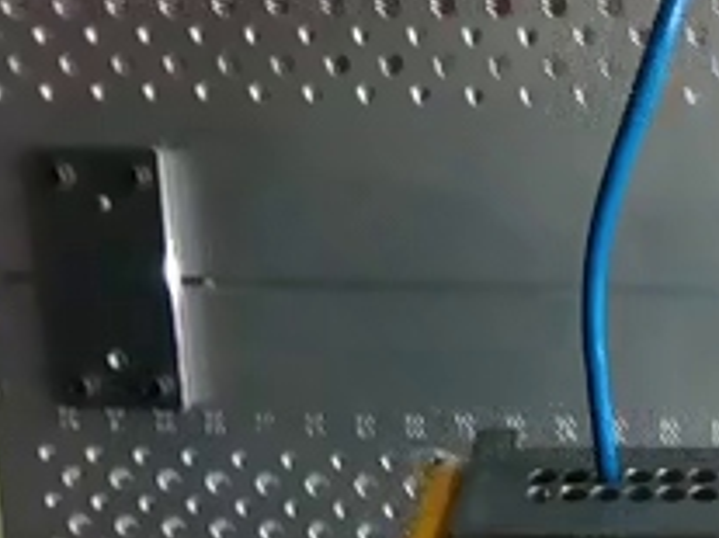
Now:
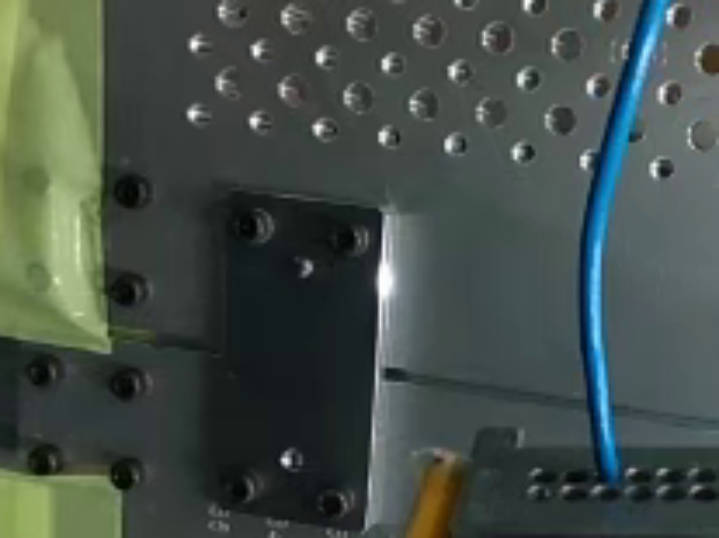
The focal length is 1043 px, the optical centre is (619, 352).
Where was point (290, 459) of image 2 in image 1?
[116, 359]
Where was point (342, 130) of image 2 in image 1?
[112, 90]
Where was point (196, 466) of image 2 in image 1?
[42, 377]
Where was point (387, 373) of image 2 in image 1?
[184, 280]
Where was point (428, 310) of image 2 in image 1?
[208, 225]
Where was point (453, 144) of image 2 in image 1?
[203, 91]
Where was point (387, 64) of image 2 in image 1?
[143, 35]
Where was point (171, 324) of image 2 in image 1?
[7, 264]
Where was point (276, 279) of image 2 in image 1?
[82, 216]
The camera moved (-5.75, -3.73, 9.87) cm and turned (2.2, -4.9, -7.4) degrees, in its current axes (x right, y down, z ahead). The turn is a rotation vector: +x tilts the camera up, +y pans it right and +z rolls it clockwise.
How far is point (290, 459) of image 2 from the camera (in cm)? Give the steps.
Match in image 1: (116, 359)
Lens distortion: small
Corrected for the turn = (116, 359) rotated by (-2.2, 4.9, 7.4) degrees = (222, 341)
Parallax in y = 341 - 459 = -118 px
Pixels from centre = 341 - 352 = -11 px
Depth = (focal length * move down - pixels from centre * move ahead) / parallax = (1043 * (-3.73) - (-11) * 9.87) / (-118) = (-3890.39 - (-108.57)) / (-118) = -3781.82 / (-118) = 32.0 cm
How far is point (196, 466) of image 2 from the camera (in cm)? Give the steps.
Match in image 1: (42, 377)
Lens distortion: small
Corrected for the turn = (42, 377) rotated by (-2.2, 4.9, 7.4) degrees = (152, 349)
Parallax in y = 349 - 466 = -117 px
Pixels from centre = 349 - 352 = -3 px
Depth = (focal length * move down - pixels from centre * move ahead) / parallax = (1043 * (-3.73) - (-3) * 9.87) / (-117) = (-3890.39 - (-29.61)) / (-117) = -3860.78 / (-117) = 33.0 cm
